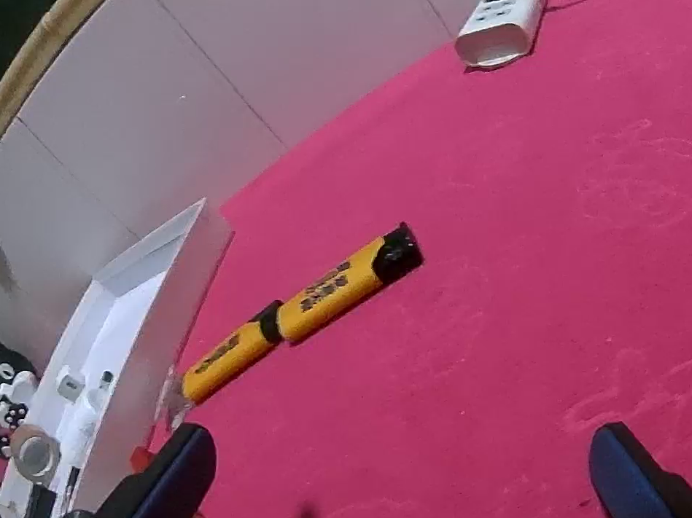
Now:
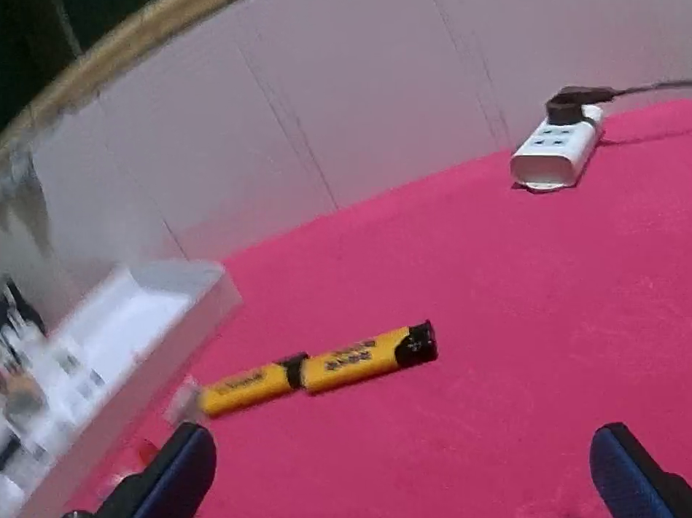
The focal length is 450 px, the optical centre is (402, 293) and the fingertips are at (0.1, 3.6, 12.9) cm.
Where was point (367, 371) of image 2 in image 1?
[348, 300]
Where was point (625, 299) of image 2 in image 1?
[625, 145]
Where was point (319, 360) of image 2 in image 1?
[293, 302]
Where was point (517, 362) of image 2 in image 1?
[515, 240]
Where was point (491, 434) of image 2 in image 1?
[505, 330]
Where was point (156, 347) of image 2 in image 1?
[143, 343]
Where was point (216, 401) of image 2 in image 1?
[198, 382]
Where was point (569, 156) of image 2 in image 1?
[517, 22]
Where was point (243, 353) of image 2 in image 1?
[220, 323]
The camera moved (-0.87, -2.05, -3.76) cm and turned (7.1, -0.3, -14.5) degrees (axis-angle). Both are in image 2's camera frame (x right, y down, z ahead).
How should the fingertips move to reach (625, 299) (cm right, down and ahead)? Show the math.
Same point in image 1: (625, 145)
Lens distortion: too large to triangulate
Estimated depth ≈ 21.4 cm
Right of the camera ≈ 11.6 cm
Down from the camera ≈ 0.4 cm
Offset = (right, down, depth) − fingertips = (11.6, 0.4, 21.4) − (0.1, 3.6, 12.9) = (11.5, -3.2, 8.5) cm
Would closing now pinch that exact spot? no
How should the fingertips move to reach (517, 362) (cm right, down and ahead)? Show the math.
Same point in image 1: (515, 240)
Lens distortion: too large to triangulate
Estimated depth ≈ 21.2 cm
Right of the camera ≈ 5.6 cm
Down from the camera ≈ 3.4 cm
Offset = (right, down, depth) − fingertips = (5.6, 3.4, 21.2) − (0.1, 3.6, 12.9) = (5.5, -0.2, 8.3) cm
Would closing now pinch that exact spot? no
